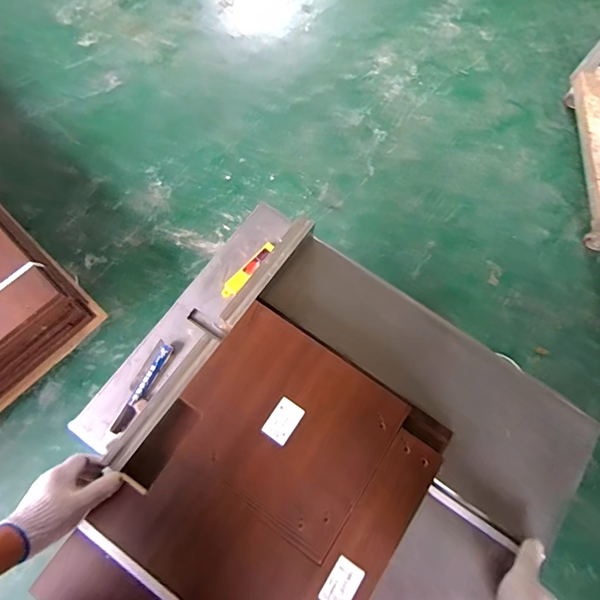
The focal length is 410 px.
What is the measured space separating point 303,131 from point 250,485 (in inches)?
61.74

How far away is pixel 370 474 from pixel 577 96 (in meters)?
1.86

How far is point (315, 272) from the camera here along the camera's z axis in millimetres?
812

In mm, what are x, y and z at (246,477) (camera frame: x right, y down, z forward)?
(-78, 261, 605)

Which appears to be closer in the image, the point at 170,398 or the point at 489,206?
the point at 170,398

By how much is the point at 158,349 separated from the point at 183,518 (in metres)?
0.28

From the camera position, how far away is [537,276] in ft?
4.95

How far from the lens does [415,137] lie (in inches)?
70.37

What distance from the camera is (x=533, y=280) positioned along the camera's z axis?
151.4 cm

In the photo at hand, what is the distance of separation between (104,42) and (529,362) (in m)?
2.36

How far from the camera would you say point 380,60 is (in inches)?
75.63

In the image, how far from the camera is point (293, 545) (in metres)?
0.58

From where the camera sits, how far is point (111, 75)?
6.209 ft

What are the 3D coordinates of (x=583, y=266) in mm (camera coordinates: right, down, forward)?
(1086, -126, 1576)

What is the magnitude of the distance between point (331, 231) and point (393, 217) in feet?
0.83

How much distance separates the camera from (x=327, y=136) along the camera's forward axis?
5.857 ft

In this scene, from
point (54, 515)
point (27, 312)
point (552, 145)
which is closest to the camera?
point (54, 515)

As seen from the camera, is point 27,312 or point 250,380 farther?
point 27,312

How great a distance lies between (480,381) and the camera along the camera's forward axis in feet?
2.32

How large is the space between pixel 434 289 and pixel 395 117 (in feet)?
2.68

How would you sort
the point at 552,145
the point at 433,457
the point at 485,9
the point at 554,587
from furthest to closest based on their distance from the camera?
the point at 485,9 → the point at 552,145 → the point at 554,587 → the point at 433,457

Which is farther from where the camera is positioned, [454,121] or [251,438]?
[454,121]

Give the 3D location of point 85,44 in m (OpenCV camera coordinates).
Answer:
(-1.038, -1.237, 1.994)
